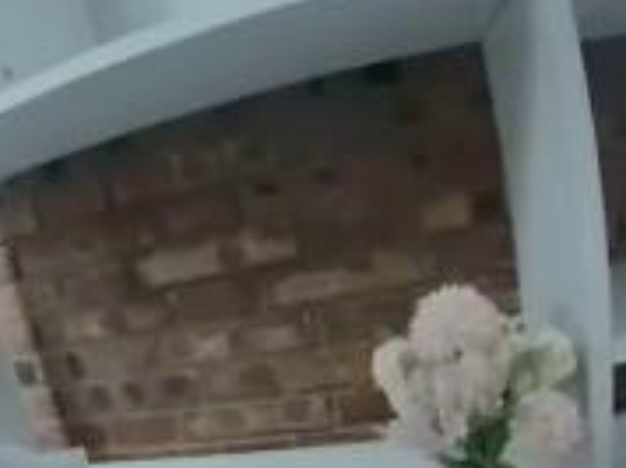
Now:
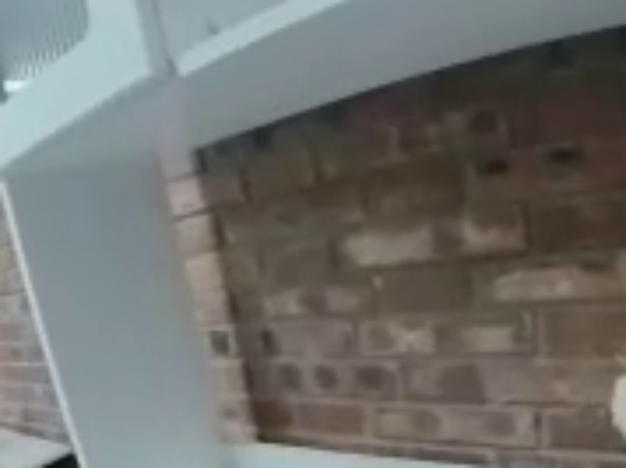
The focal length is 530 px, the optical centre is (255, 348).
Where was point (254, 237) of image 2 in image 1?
[51, 265]
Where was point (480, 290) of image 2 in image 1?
[263, 296]
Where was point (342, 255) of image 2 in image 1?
[137, 276]
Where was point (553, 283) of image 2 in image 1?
[325, 283]
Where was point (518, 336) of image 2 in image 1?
[300, 332]
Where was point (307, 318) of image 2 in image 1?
[110, 338]
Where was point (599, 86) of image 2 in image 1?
[351, 114]
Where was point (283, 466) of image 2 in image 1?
out of view
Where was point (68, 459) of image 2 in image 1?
out of view
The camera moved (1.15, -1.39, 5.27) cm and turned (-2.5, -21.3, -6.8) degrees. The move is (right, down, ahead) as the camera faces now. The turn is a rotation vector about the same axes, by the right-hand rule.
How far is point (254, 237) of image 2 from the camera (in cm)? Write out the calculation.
Match in image 1: (51, 265)
Lens distortion: too large to triangulate
Depth by eye ≈ 74.6 cm
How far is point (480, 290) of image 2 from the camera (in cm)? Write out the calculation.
Match in image 1: (263, 296)
Lens distortion: too large to triangulate
Depth by eye ≈ 57.7 cm
